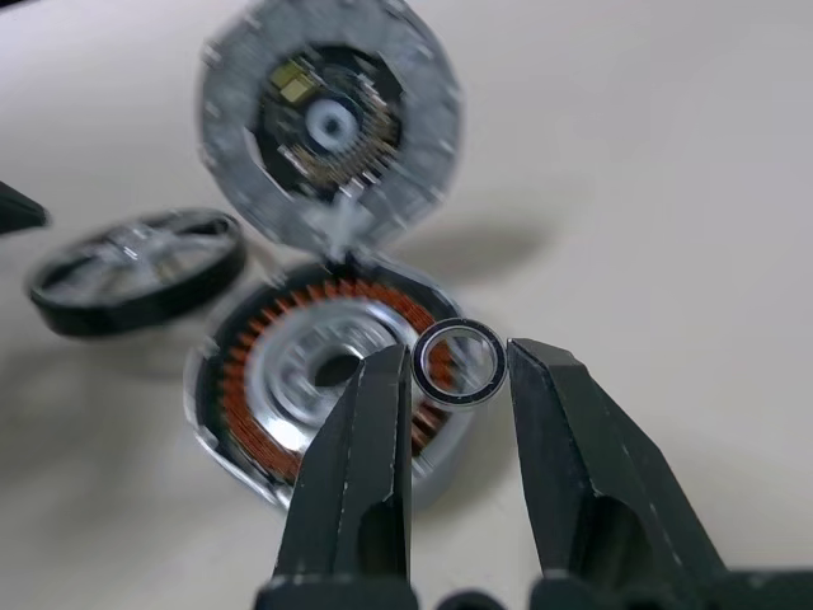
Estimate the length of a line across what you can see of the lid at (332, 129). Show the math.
True span ≈ 8.9 cm
Opposite edges: (201, 129), (459, 129)
Span in pixels = 459 − 201 = 258 px
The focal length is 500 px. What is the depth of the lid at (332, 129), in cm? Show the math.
Depth = focal length × true span ÷ span in pixels = 500 × 8.9 ÷ 258 = 17.2 cm
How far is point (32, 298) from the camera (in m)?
0.182
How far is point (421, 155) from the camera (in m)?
0.177
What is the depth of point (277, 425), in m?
0.155
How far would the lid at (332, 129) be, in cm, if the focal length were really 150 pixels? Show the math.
Depth = focal length × true span ÷ span in pixels = 150 × 8.9 ÷ 258 = 5.2 cm
